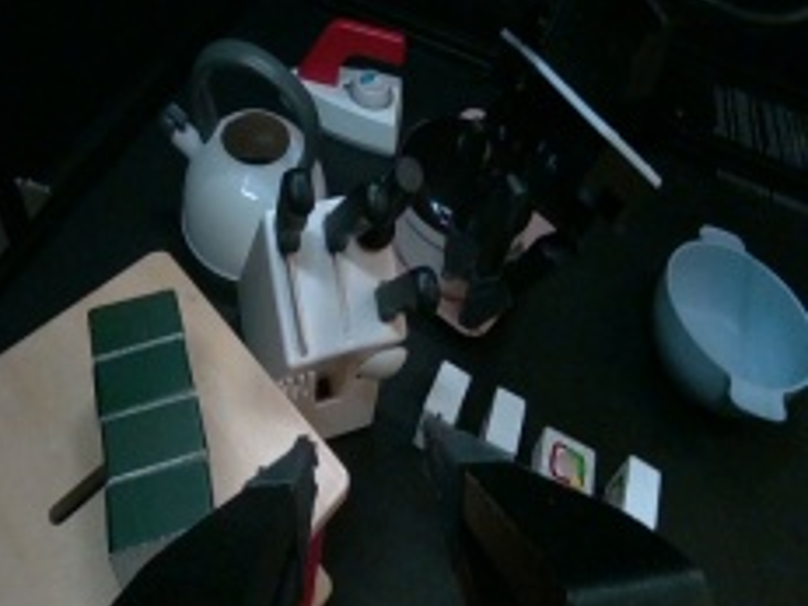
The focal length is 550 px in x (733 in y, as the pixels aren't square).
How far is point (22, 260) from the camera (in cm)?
42.2
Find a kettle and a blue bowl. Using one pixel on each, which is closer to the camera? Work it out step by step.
Kettle: at (246, 183), depth ≈ 40.8 cm
Blue bowl: at (736, 303), depth ≈ 48.7 cm
Depths: 40.8 < 48.7
Closer to the camera: kettle
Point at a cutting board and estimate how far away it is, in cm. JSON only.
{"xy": [12, 492], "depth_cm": 23.0}
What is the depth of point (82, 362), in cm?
26.2
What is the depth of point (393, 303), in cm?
28.2
